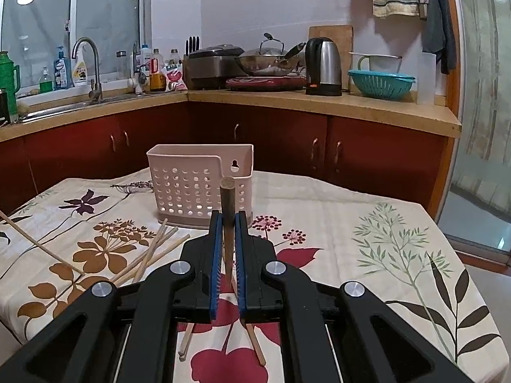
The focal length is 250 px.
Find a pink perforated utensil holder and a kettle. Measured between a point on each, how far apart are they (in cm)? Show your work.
Pink perforated utensil holder: pixel (186, 172), depth ≈ 42.4 cm
Kettle: pixel (322, 63), depth ≈ 84.0 cm
Offset in the image plane ≈ 55.7 cm
Depth offset = 84.0 - 42.4 = 41.6 cm
Total distance = √(offset in the image plane² + depth offset²) = √(55.7² + 41.6²) = 69.5 cm
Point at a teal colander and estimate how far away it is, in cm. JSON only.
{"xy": [381, 85], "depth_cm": 81.0}
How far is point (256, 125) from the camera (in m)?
0.940
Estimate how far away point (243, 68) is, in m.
1.162
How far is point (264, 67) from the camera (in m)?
1.092
